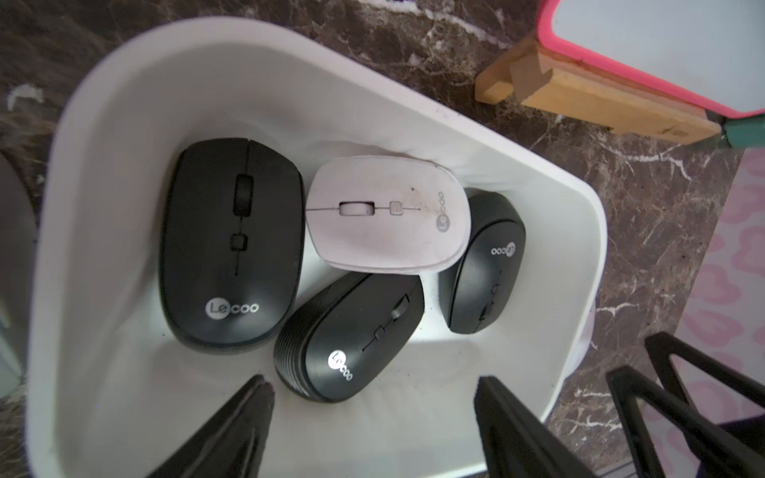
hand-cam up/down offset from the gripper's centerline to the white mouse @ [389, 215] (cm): up 3.7
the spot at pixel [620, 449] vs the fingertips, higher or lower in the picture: lower
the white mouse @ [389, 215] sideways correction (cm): right 0.8
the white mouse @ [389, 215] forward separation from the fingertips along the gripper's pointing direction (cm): 6.2
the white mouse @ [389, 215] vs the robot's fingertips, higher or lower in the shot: higher
